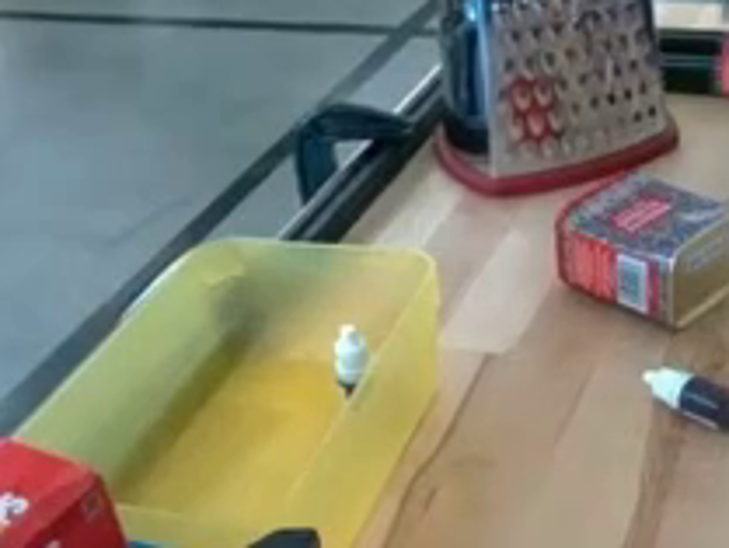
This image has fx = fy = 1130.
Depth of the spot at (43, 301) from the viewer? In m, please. 2.040 m
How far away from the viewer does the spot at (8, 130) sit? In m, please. 2.578 m
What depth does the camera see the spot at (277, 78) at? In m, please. 2.537 m
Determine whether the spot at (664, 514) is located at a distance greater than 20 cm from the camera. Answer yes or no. Yes
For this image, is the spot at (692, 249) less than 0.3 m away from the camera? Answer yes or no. No
